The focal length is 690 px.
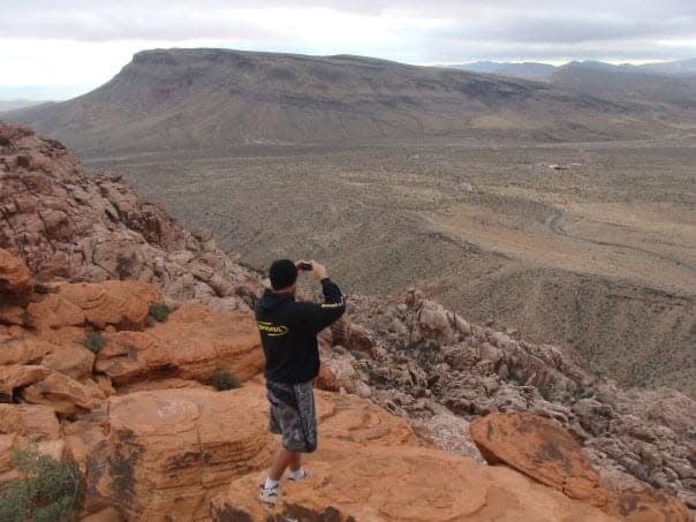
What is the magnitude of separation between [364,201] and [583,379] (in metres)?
30.7

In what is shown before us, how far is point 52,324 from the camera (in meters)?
10.8

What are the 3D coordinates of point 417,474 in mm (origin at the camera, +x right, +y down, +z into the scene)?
(635, 1941, 6254)

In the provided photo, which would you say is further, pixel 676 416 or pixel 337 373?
pixel 676 416

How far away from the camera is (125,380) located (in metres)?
10.3

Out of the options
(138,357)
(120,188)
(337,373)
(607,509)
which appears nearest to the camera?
(607,509)

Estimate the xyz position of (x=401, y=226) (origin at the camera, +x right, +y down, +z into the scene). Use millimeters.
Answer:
(3035, -1958, 38906)

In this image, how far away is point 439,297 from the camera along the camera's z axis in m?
27.4

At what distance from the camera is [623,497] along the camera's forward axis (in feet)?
26.5

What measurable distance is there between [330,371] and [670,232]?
3332 centimetres

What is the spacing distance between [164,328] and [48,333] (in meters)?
1.95

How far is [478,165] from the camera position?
6738 cm

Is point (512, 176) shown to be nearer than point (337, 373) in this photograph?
No

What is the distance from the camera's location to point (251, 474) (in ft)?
21.3

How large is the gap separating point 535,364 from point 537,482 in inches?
408

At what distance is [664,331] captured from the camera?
23656 mm

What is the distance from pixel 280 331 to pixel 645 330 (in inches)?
849

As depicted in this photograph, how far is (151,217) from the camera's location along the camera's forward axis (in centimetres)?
1978

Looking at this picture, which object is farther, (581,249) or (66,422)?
(581,249)

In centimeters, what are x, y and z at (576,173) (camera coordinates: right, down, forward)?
(2108, -807, 6328)

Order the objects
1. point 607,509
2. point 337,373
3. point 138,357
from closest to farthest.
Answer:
point 607,509, point 138,357, point 337,373

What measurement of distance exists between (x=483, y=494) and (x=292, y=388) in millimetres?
1946

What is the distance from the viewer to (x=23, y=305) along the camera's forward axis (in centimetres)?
1091
